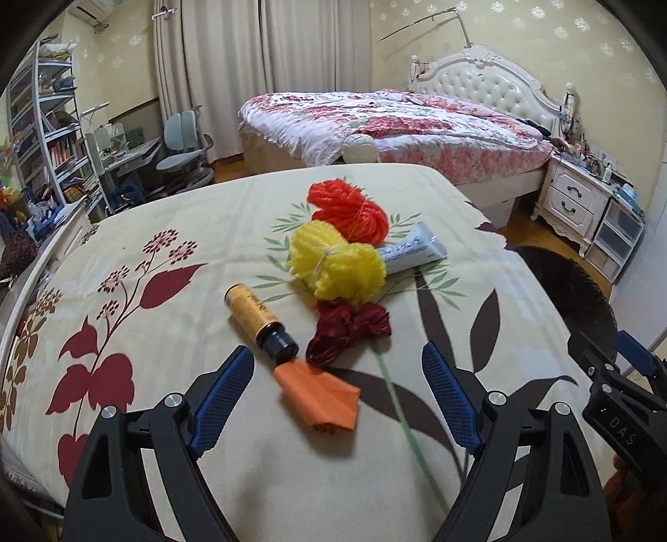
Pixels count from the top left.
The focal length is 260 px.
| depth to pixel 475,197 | 100.9 cm |
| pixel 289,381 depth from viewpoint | 13.5 cm |
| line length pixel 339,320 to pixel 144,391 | 16.1 cm |
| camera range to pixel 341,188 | 22.0 cm |
